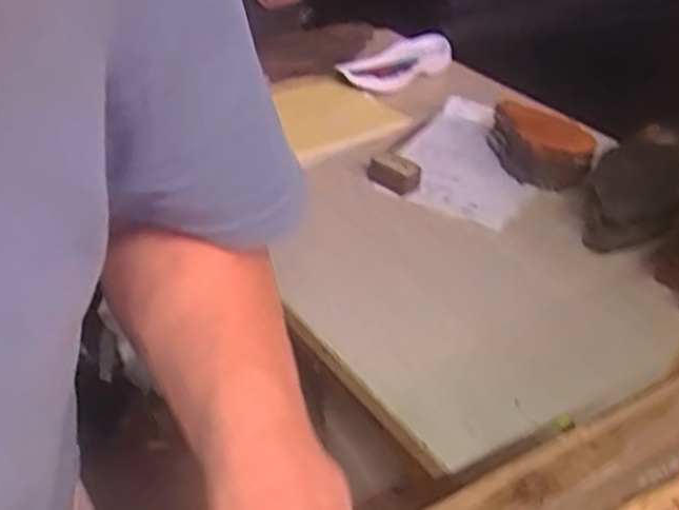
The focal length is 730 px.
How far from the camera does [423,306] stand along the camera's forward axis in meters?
0.81

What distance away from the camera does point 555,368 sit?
0.75 m

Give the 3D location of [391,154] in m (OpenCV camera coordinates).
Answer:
(0.072, -0.141, 1.031)

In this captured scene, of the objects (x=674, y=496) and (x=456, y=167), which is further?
(x=456, y=167)

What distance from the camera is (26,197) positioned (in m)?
0.22

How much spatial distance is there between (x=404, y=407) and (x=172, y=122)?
47.1 cm

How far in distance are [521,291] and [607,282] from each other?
4.73 inches

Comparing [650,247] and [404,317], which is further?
[650,247]

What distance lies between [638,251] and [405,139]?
0.36 metres

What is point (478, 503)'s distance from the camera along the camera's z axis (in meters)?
0.37

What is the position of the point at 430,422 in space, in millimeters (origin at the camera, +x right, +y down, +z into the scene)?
(83, 154, 683)

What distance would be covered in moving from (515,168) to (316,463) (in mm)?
864

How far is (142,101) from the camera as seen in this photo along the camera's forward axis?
271 mm

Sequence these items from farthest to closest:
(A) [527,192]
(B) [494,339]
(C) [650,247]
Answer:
1. (A) [527,192]
2. (C) [650,247]
3. (B) [494,339]

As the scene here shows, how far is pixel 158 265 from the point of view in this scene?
1.116ft

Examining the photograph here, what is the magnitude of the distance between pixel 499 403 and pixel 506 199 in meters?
0.39

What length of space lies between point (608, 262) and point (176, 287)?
71.4 centimetres

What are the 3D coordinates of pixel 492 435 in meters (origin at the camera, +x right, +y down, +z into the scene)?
(0.138, 0.163, 0.672)

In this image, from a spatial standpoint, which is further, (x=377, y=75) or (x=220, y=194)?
(x=377, y=75)

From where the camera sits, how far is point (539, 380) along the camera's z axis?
2.393 ft

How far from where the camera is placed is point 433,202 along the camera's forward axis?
1.00 metres

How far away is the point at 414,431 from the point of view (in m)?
0.68

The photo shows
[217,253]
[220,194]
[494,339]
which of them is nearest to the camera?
[220,194]
